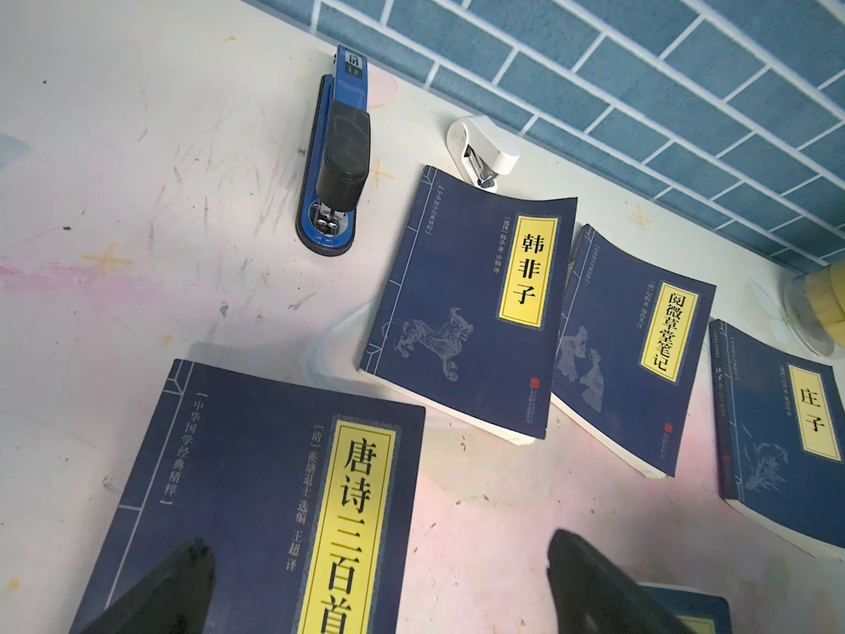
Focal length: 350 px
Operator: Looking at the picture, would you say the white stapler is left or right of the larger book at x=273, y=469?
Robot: right
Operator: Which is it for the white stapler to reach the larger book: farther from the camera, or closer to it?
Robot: closer
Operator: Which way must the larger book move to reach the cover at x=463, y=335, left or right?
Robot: right
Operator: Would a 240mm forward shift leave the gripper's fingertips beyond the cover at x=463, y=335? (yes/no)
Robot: yes
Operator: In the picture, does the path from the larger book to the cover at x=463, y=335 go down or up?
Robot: up
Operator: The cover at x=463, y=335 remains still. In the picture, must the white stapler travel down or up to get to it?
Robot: down
